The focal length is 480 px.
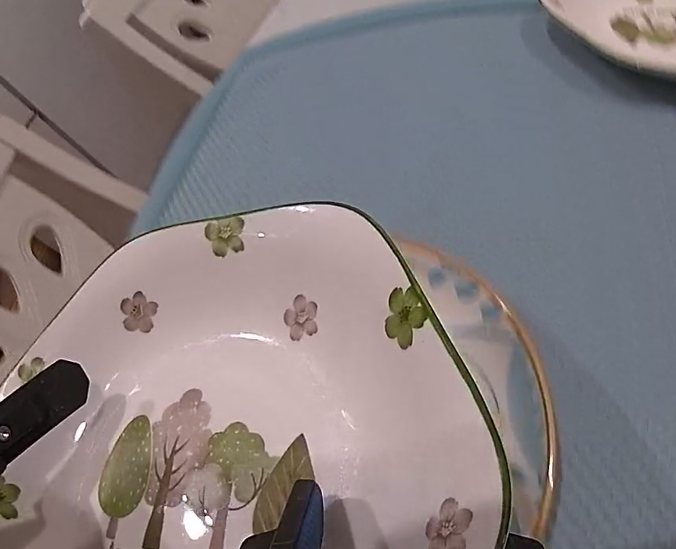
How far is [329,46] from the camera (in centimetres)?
37.7

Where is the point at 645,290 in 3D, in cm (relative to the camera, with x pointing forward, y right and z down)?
(17.5, 12.9, 0.2)

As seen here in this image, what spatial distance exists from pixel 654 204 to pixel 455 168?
10.5 cm

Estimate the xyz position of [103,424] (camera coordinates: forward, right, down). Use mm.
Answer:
(167, -93, 54)

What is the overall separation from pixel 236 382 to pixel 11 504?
0.329ft

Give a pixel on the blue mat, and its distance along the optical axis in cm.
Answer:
(651, 304), 17.1 cm

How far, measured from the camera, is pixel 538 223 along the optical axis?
21.3cm

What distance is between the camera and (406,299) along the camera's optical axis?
130 mm

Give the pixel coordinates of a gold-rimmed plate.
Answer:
(525, 366)

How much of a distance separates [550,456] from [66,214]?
459 millimetres

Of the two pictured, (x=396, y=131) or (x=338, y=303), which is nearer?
(x=338, y=303)

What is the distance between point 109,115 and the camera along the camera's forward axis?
3.034 ft

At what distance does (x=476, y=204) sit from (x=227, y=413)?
0.511 feet

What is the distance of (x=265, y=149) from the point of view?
333 mm

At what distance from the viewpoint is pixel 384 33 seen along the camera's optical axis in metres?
0.354

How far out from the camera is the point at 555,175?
22.3cm

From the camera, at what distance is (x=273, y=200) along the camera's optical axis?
0.300 m

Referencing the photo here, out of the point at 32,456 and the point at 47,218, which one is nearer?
the point at 32,456

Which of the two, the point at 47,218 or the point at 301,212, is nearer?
the point at 301,212
